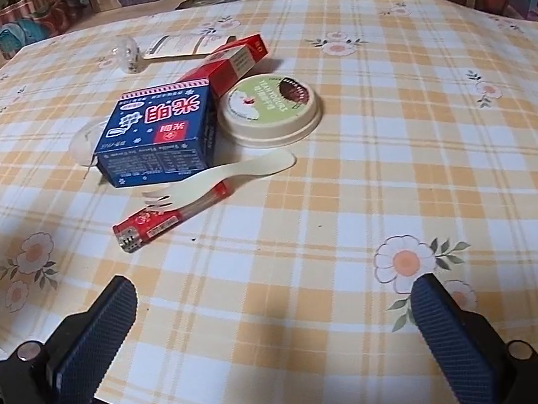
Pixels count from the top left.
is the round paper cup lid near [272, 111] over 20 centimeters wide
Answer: No.
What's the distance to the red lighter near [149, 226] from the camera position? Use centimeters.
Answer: It's roughly 21.2 centimeters from the lens.
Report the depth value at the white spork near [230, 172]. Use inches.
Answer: 9.1 inches or so.
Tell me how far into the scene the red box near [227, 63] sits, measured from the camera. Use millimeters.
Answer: Estimated at 290 millimeters.
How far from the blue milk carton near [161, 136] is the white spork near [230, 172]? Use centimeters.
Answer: It comes to 5.4 centimeters.
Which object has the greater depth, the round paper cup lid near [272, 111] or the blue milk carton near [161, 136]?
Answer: Farther: the round paper cup lid
